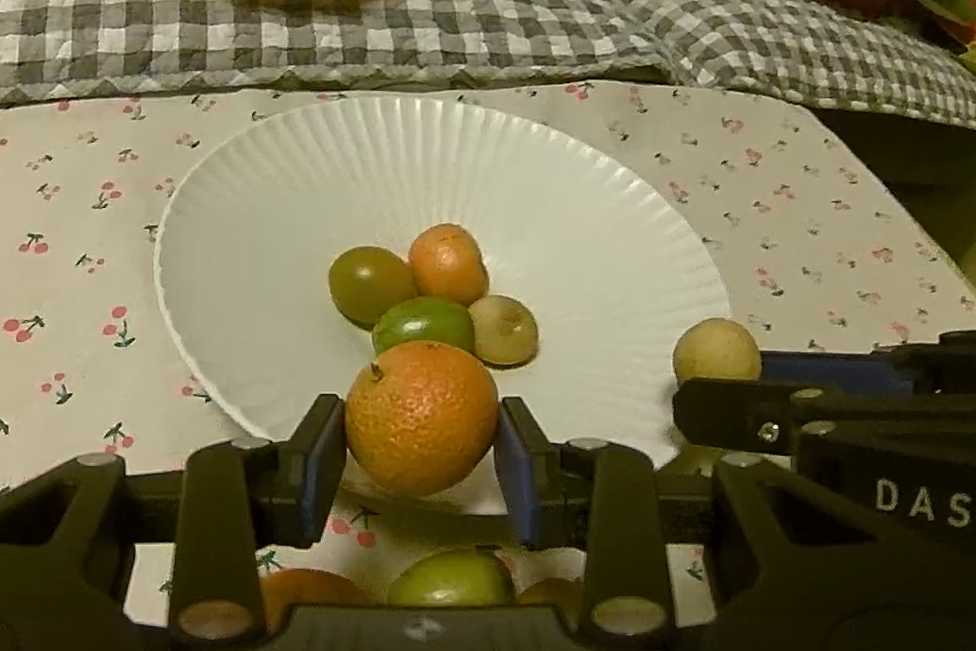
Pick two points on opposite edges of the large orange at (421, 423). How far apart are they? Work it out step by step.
Real size ≈ 3.3 cm
Edge pixels: (421, 341), (421, 496)
Size in the image = 496 - 341 = 155 px
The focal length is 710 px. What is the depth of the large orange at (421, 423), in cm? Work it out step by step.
Distance from the camera = focal length · real size / size in the image = 710 · 3.3 / 155 = 15.1 cm
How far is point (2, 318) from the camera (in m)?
0.239
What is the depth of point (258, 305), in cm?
24.0
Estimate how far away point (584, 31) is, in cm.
45.1
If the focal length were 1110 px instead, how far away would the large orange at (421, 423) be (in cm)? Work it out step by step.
Distance from the camera = focal length · real size / size in the image = 1110 · 3.3 / 155 = 23.6 cm
